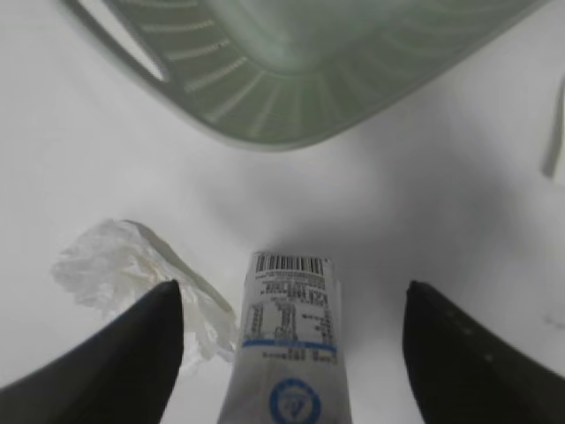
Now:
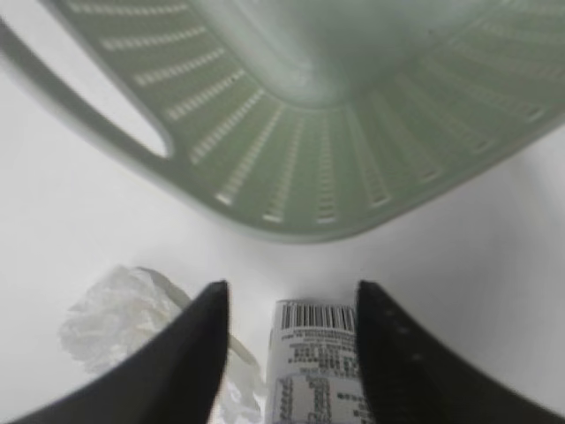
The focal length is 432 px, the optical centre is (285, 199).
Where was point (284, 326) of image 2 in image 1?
[258, 269]
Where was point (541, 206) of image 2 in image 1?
[482, 169]
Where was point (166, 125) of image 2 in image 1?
[164, 61]
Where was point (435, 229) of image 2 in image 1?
[392, 188]
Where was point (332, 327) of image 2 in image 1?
[301, 270]
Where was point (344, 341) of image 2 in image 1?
[311, 280]
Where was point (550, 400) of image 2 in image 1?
hidden
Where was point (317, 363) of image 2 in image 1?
[286, 294]
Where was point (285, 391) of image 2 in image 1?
[256, 313]
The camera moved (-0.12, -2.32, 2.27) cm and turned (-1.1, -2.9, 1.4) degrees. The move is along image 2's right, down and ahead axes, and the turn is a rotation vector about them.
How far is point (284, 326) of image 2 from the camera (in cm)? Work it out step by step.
Match in image 1: (258, 269)
Lens distortion: small
With the camera's turn undone = (258, 269) rotated by (1.1, 2.9, -1.4) degrees = (282, 261)
Disparity in y = 261 - 326 = -65 px
Pixels from centre = 261 - 199 = 62 px
Depth = (focal length × move down - pixels from centre × move ahead) / disparity = (432 × (-2.32) - 62 × 2.27) / (-65) = (-1002.24 - 140.74) / (-65) = -1142.98 / (-65) = 17.6 cm
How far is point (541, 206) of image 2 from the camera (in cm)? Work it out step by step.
Match in image 1: (482, 169)
Lens distortion: small
With the camera's turn undone = (482, 169) rotated by (1.1, 2.9, -1.4) degrees = (508, 155)
Disparity in y = 155 - 206 = -51 px
Pixels from centre = 155 - 199 = -44 px
Depth = (focal length × move down - pixels from centre × move ahead) / disparity = (432 × (-2.32) - (-44) × 2.27) / (-51) = (-1002.24 - (-99.88)) / (-51) = -902.36 / (-51) = 17.7 cm
